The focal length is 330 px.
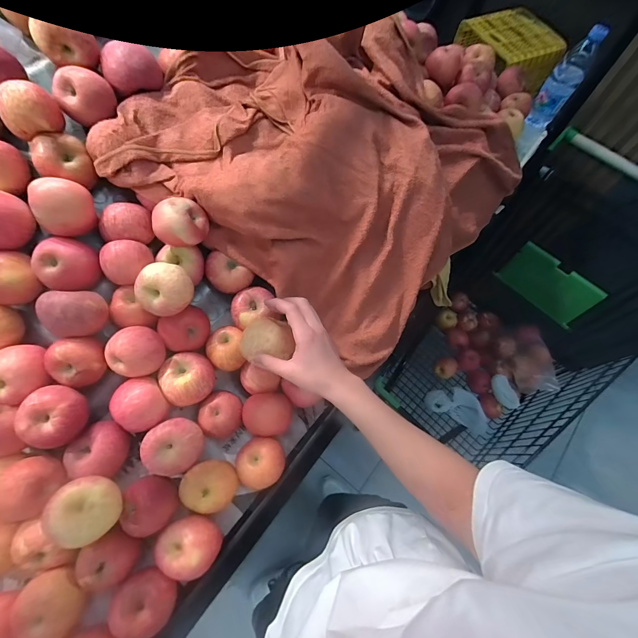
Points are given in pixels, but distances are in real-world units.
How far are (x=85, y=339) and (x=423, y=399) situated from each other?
87.9cm

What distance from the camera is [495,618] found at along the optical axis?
20.3 cm

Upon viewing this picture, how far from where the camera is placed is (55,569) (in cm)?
41.4

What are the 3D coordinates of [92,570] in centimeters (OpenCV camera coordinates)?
(-28.8, 32.0, 41.4)

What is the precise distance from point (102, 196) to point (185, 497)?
482 mm

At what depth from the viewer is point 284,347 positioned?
479 millimetres

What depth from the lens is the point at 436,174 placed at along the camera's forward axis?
0.52 meters

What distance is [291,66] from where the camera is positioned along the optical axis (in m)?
0.56

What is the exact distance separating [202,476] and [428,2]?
2424 millimetres

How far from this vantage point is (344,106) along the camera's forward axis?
20.53 inches

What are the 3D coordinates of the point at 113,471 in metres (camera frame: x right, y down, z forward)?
(-0.291, 0.216, 0.461)

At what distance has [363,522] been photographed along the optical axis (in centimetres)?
46.6

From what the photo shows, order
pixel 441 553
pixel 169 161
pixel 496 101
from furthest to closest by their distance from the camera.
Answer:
pixel 496 101 > pixel 169 161 > pixel 441 553

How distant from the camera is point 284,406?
20.66 inches

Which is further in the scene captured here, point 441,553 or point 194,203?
point 194,203

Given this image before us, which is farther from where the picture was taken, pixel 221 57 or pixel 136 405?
pixel 221 57

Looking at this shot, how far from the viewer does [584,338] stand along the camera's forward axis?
104.0 cm

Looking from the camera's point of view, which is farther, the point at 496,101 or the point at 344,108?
the point at 496,101

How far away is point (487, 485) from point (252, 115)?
0.61 m

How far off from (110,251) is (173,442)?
0.949 feet

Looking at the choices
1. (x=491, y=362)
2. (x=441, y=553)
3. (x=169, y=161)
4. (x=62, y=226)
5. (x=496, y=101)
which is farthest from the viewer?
(x=491, y=362)

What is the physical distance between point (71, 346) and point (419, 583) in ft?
1.72

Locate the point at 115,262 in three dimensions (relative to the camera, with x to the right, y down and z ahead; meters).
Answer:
(-0.292, -0.081, 0.468)
